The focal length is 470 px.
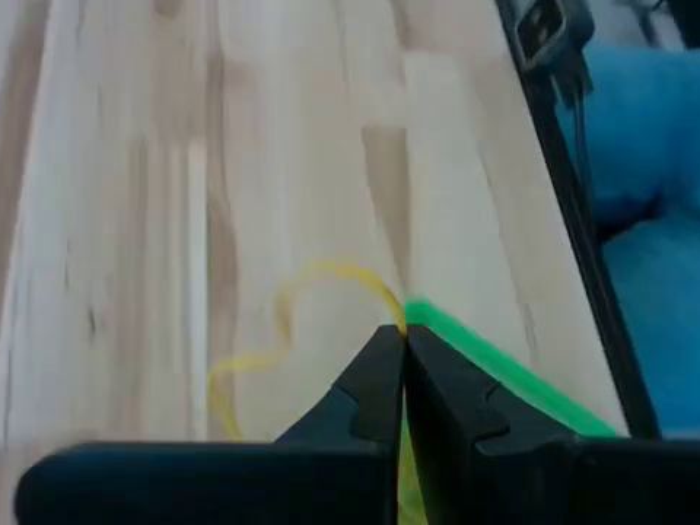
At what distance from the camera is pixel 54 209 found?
0.772 feet

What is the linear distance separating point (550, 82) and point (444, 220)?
0.149 metres

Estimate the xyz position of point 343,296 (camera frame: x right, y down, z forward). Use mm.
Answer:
(-3, 18, 253)

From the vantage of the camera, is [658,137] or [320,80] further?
[658,137]

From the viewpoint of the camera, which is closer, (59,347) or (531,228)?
(59,347)

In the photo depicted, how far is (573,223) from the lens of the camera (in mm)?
312

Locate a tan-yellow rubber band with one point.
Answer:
(283, 339)

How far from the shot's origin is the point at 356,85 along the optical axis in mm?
313

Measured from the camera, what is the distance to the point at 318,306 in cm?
24.8

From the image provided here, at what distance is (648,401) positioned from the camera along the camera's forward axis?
0.892 feet

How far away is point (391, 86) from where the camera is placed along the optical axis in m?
0.320

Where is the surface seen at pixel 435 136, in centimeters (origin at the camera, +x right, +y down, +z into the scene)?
(5.7, -8.3, 31.2)

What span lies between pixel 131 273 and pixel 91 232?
0.030 metres

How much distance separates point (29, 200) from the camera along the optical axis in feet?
0.767

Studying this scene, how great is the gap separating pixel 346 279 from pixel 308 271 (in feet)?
0.069

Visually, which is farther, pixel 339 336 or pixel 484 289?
pixel 484 289

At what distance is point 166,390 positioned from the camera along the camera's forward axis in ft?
0.706

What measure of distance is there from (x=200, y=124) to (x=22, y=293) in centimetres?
12.6
